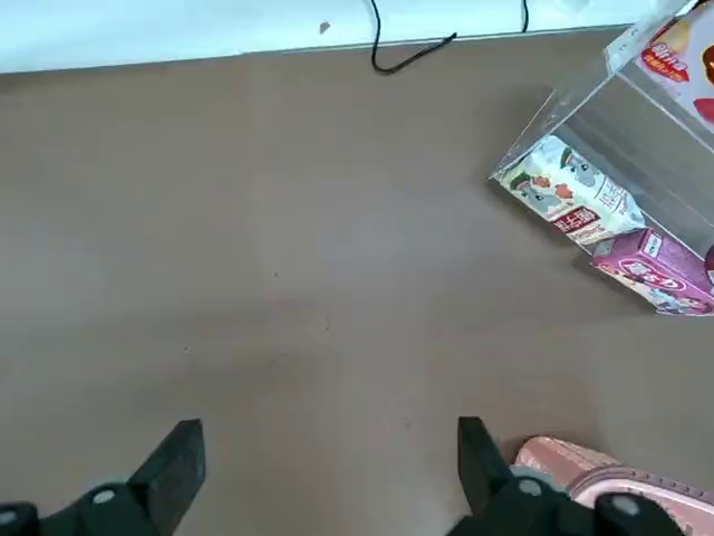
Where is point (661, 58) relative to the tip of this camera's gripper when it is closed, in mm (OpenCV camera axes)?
(274, -240, 221)

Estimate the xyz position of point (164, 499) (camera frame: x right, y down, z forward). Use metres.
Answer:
(-0.050, 0.060, 0.111)

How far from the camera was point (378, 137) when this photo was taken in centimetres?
59.4

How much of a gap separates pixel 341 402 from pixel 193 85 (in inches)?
18.80

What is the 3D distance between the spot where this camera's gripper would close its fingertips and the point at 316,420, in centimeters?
46.6

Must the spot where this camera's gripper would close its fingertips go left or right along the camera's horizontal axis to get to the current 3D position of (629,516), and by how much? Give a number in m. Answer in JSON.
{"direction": "right", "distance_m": 0.063}

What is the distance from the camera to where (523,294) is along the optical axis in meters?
0.605

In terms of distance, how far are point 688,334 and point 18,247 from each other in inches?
36.99

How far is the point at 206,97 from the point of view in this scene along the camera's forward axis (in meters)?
0.583

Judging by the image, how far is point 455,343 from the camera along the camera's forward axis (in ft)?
1.974

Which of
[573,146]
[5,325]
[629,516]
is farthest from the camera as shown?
[5,325]

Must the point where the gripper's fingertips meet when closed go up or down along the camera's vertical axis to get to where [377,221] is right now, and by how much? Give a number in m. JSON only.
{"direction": "up", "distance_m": 0.121}

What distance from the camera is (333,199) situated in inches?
23.30

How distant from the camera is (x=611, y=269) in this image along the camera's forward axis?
1.807ft

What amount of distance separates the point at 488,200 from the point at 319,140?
24.8 centimetres

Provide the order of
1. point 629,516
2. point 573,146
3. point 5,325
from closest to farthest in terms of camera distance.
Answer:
1. point 629,516
2. point 573,146
3. point 5,325

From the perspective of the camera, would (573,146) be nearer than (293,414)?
Yes

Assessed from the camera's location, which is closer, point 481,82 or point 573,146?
point 573,146

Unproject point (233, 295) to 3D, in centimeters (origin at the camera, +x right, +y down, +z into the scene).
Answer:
(-16.9, 3.5, 58.7)

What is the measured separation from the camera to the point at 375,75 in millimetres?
593

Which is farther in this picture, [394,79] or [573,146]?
[394,79]

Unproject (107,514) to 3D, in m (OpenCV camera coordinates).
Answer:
(-0.052, 0.051, 0.090)

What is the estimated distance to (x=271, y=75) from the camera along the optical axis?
587 mm

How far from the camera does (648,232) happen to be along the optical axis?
1.608ft

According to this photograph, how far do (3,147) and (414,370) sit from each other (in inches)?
24.72

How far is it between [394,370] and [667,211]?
0.389 m

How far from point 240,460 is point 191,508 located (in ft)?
0.306
